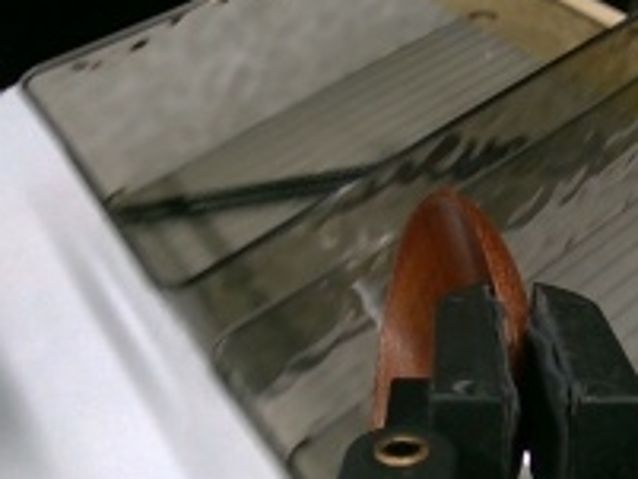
Distance of pixel (55, 385) from the lens? Round it. Tell me briefly. Relative to the camera, pixel (55, 385) sits at a depth of 31 centimeters.
Order pixel (512, 99) and pixel (23, 153) by distance to the camera: which is closest? Tell me briefly. Of pixel (512, 99) and pixel (23, 153), the lower depth value goes to pixel (512, 99).
what depth is pixel (636, 30) at
Round it. Tell me briefly. Looking through the camera, pixel (636, 30) is about 28 centimeters away.
